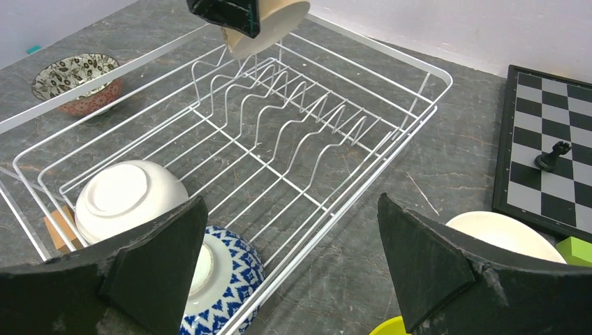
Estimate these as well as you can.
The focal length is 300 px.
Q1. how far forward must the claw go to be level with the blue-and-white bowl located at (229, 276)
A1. 0.6 cm

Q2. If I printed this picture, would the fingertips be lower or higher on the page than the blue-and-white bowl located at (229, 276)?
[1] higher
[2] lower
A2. 1

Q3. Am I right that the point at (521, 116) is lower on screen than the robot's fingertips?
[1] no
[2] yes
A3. 1

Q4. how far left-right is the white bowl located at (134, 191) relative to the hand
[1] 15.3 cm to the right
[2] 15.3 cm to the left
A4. 2

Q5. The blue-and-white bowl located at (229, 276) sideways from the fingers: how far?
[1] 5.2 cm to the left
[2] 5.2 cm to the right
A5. 1

